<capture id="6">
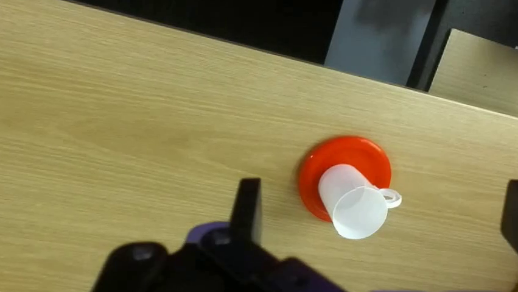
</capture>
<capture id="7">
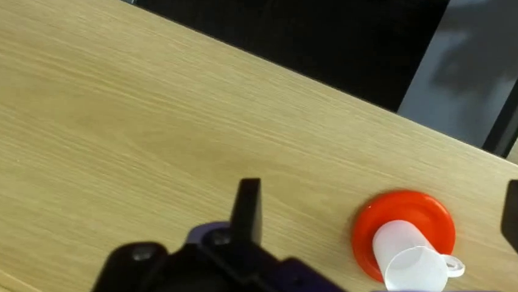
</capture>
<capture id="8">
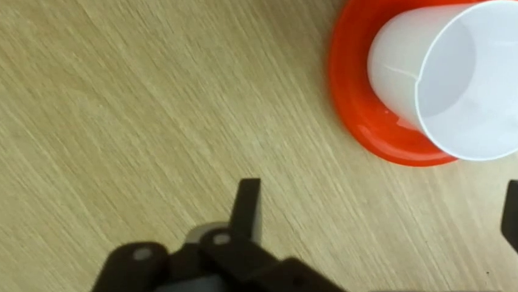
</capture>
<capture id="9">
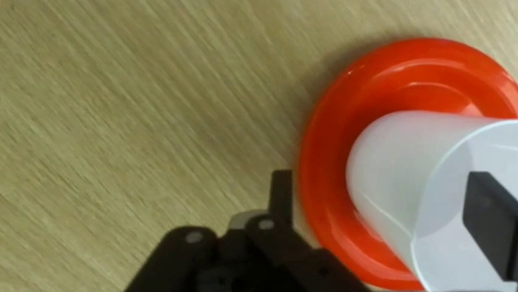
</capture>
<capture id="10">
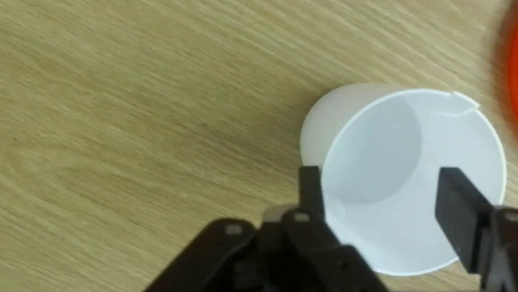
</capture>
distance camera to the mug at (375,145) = 23 cm.
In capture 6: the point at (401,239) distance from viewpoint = 68 cm.
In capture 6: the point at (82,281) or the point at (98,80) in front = The point at (98,80).
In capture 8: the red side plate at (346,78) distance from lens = 26 cm.
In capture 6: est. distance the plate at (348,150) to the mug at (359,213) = 9 cm.
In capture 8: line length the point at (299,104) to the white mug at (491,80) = 11 cm.
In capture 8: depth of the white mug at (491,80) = 24 cm.
